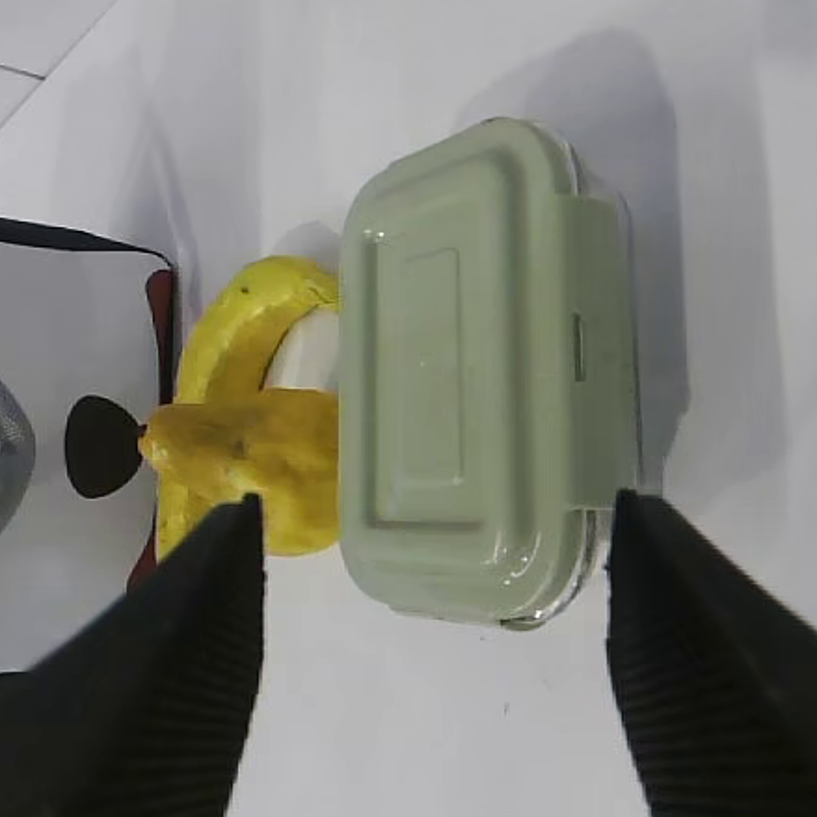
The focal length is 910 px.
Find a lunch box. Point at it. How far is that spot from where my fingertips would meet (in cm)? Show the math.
Where the fingertips would meet: at (431, 554), depth ~ 12.1 cm
Lunch box: at (475, 358), depth ~ 25.1 cm
Ahead = object depth - fingertip depth = 25.1 - 12.1 = 13.0 cm
Right of the fingertips ~ 1.1 cm
Down from the fingertips ~ -2.7 cm
Straight-line distance = sqrt(ahead**2 + right**2 + down**2) = sqrt(13.0**2 + 1.1**2 + (-2.7)**2) = 13.3 cm
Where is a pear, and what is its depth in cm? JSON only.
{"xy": [261, 453], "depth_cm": 33.8}
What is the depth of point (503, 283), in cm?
24.4
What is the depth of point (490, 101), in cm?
34.4
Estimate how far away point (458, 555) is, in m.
0.25
